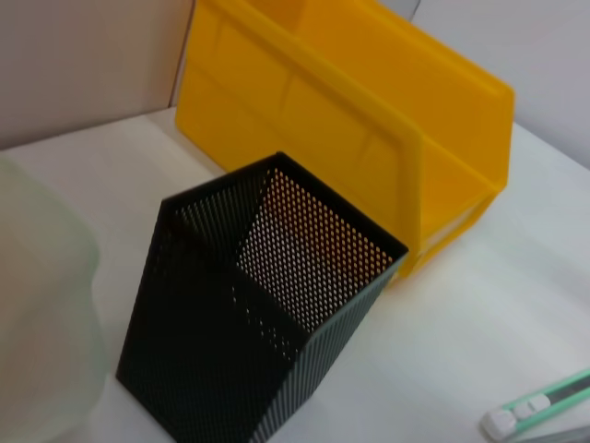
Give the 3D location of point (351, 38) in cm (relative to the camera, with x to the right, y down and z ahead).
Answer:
(4.9, -14.5, 44.1)

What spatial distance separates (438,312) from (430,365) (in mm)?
48

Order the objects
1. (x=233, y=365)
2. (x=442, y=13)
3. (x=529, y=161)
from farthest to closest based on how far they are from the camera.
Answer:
(x=442, y=13) > (x=529, y=161) > (x=233, y=365)

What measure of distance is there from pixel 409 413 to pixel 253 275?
0.380 feet

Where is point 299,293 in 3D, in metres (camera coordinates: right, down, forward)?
(0.005, 0.034, 0.272)

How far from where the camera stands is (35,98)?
349 mm

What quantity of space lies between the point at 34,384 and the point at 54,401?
0.015 m

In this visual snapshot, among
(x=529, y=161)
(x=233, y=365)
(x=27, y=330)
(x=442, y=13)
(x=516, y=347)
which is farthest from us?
(x=442, y=13)

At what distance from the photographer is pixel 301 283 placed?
0.268 m

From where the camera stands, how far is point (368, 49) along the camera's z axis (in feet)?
1.430

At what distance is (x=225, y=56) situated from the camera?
0.365m

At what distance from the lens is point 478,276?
0.422 m

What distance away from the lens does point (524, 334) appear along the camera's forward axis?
1.279 feet

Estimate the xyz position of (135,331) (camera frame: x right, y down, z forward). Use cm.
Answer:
(-6.5, 4.5, 23.8)

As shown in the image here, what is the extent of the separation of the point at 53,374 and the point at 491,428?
8.96 inches

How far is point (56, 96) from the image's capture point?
0.360 meters

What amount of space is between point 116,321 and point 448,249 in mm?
259

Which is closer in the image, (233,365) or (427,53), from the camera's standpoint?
(233,365)

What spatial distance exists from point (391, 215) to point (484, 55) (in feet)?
1.509

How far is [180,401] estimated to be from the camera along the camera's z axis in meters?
0.237

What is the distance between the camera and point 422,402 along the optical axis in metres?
0.316

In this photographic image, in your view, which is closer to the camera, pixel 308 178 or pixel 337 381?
pixel 308 178
